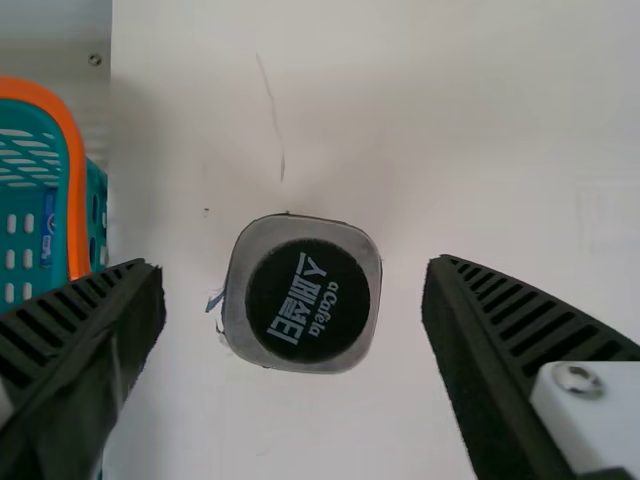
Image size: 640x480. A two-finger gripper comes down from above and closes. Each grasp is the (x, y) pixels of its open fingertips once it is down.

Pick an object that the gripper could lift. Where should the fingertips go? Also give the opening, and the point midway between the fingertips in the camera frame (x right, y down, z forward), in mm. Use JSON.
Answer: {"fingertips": [[194, 281], [396, 307]], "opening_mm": 77, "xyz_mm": [-9, 23, 148]}

